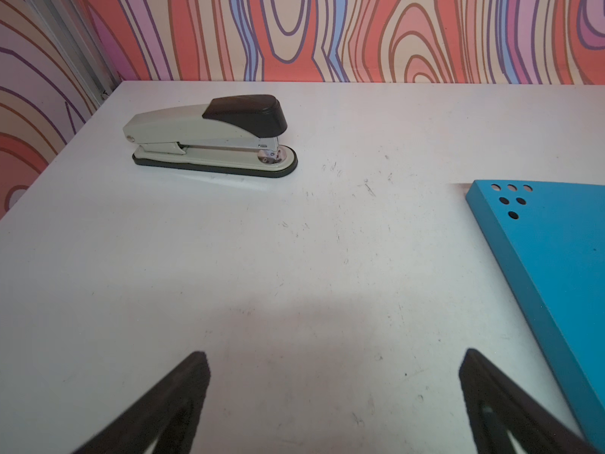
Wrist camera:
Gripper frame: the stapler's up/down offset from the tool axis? up 5.4 centimeters
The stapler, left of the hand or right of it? left
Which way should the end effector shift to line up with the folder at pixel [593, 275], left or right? right
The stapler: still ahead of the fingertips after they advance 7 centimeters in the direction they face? yes
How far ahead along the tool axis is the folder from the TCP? 7.5 centimeters
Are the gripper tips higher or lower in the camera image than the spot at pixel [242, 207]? lower
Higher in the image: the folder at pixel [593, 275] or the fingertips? the folder at pixel [593, 275]
